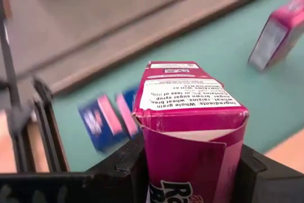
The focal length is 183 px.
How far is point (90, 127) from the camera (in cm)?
25.1
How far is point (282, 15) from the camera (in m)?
0.293
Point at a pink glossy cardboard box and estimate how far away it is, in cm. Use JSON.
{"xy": [190, 121], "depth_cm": 5.9}
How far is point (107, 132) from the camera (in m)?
0.241
